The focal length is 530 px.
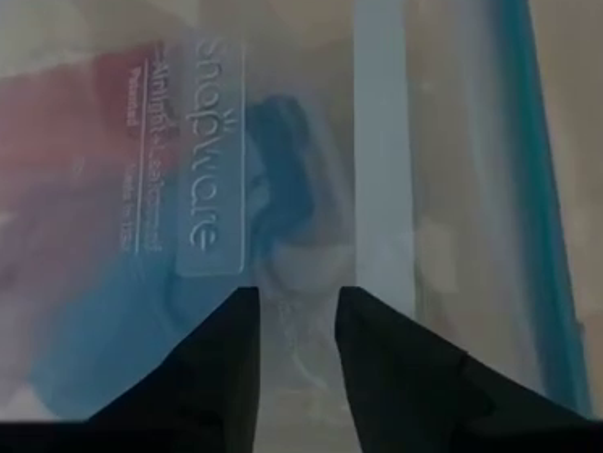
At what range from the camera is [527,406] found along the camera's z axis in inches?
2.50

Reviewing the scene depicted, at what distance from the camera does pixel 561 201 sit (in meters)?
0.179

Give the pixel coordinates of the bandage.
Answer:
(113,327)

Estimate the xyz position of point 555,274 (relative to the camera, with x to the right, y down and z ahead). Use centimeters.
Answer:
(8.1, 1.5, 17.5)

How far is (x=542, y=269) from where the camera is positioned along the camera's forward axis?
0.579 feet

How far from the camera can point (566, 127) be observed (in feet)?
0.599

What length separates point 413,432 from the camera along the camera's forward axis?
7.2cm

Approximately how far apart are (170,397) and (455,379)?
36mm

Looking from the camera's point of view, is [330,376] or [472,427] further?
[330,376]

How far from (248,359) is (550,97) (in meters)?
0.156

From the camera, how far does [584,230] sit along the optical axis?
175mm

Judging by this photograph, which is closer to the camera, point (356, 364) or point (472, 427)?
point (472, 427)

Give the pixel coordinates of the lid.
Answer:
(138,167)

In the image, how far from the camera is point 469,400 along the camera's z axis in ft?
0.212

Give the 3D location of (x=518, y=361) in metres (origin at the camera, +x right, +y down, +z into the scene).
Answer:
(0.067, 0.042, 0.169)

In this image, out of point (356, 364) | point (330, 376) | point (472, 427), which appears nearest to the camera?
point (472, 427)

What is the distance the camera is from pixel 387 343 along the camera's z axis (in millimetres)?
80

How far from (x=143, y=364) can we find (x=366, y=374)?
12.3 cm
